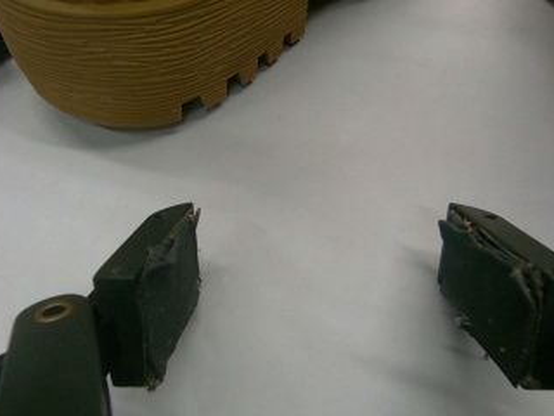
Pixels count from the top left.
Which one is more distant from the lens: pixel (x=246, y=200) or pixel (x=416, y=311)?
pixel (x=246, y=200)

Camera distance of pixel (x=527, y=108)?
141 mm

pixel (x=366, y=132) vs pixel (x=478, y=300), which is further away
pixel (x=366, y=132)

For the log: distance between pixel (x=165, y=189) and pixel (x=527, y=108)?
137 mm

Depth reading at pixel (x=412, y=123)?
138 mm

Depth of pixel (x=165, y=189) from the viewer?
124 mm

